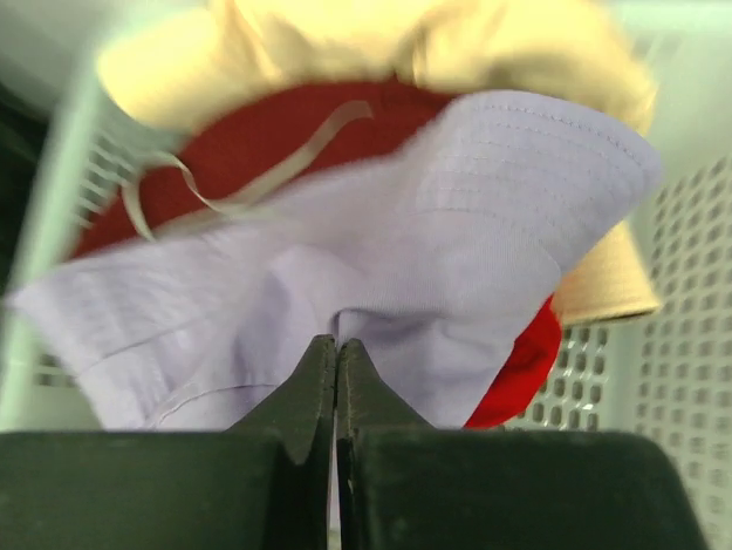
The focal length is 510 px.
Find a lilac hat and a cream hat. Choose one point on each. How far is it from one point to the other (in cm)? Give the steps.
Lilac hat: at (487, 199), depth ~ 17.5 cm
Cream hat: at (323, 47), depth ~ 22.7 cm
Gap across the image ~ 9.7 cm
Depth gap = 22.7 - 17.5 = 5.2 cm
Straight-line distance = sqrt(gap across the image**2 + depth gap**2) = sqrt(9.7**2 + 5.2**2) = 11.0 cm
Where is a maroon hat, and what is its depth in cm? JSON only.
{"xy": [241, 141], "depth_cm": 28.7}
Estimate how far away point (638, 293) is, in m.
0.244
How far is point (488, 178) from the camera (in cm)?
17.7
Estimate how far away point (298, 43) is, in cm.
23.3
